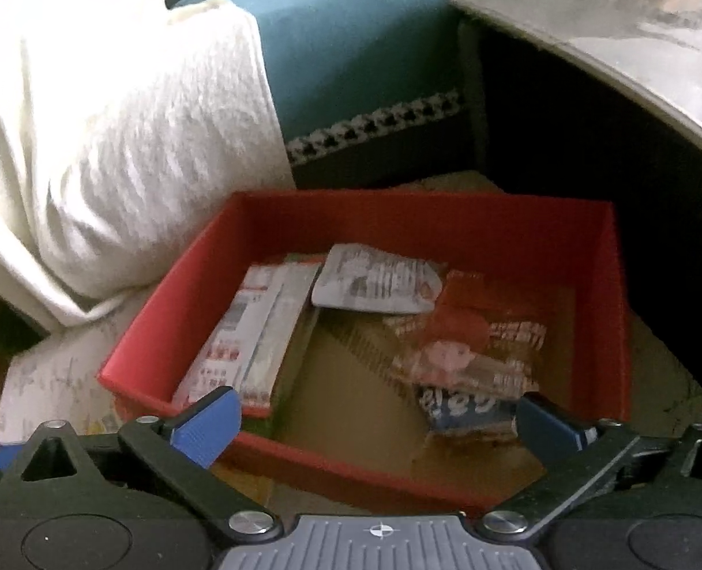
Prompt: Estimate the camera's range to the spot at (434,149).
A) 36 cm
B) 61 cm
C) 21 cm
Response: A

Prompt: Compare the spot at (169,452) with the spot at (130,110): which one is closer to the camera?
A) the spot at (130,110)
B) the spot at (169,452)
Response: B

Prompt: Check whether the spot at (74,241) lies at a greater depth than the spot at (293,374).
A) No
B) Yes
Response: B

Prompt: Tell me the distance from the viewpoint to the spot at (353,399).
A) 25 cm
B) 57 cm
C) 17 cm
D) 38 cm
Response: A

